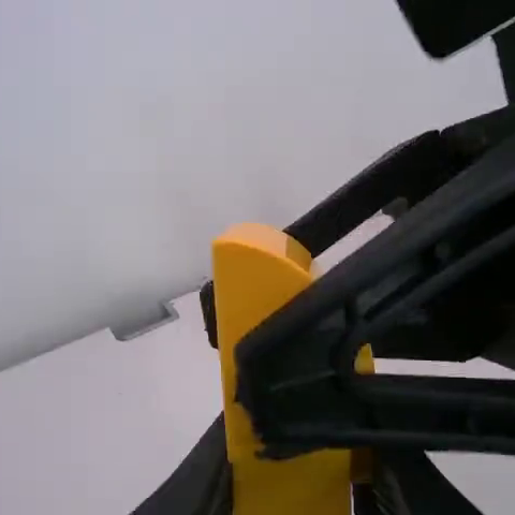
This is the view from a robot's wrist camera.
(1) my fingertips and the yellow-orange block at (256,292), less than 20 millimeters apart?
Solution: no
